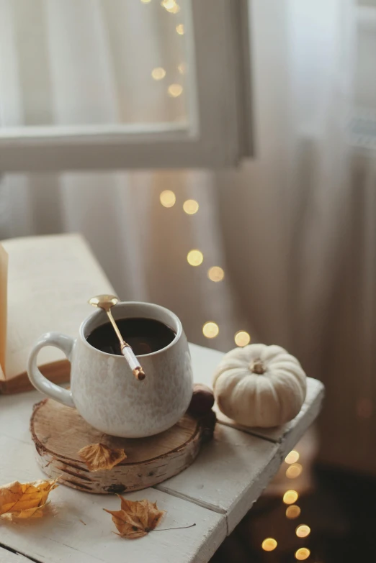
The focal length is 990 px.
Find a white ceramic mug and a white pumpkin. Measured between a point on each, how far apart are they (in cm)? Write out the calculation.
White ceramic mug: pixel (118, 381), depth ≈ 79.7 cm
White pumpkin: pixel (259, 385), depth ≈ 86.7 cm
Offset across the image ≈ 11.9 cm
Depth offset = 86.7 - 79.7 = 7.0 cm
Total distance = √(offset across the image² + depth offset²) = √(11.9² + 7.0²) = 13.8 cm
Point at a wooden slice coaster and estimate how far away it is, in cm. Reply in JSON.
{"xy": [140, 452], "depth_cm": 82.9}
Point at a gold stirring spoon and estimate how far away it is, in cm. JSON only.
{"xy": [124, 346], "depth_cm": 80.0}
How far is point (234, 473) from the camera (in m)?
0.837
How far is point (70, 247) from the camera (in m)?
1.142
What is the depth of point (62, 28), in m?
1.244
